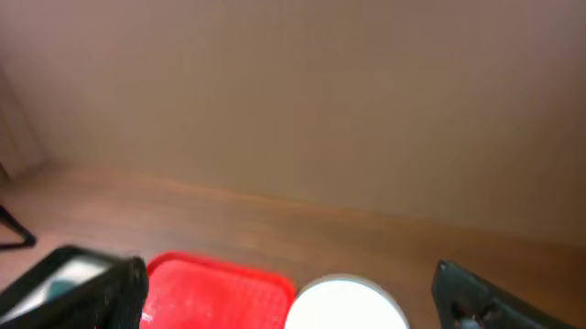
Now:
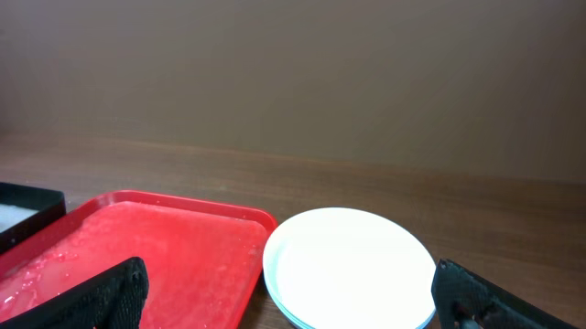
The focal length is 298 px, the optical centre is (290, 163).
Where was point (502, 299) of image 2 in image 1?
on the gripper
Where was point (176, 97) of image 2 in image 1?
[207, 151]
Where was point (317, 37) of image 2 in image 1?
[331, 116]
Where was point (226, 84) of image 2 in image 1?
[251, 145]
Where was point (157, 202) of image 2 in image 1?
[200, 264]
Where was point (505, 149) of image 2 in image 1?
[497, 213]
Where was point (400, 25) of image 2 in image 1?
[406, 112]
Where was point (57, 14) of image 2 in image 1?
[104, 80]
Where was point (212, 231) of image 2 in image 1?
[246, 297]
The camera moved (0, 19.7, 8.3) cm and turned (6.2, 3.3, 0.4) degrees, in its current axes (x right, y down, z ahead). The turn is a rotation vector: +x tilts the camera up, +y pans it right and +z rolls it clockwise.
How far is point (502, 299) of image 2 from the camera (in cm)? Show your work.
Same point in image 1: it moves with the camera, so can't triangulate
Estimated depth ≈ 6.7 cm
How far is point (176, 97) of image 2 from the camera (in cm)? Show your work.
Same point in image 1: (207, 151)
Lens distortion: small
Without the rotation = (207, 151) rotated by (-6.2, -3.3, -0.4) degrees = (188, 184)
Disparity in y = 184 - 97 = 87 px
Pixels from centre = 184 - 163 = 21 px
Depth = (focal length * move down - pixels from centre * move ahead) / disparity = (298 * 19.7 - 21 * 8.3) / 87 = (5870.6 - 174.3) / 87 = 5696.3 / 87 = 65.5 cm
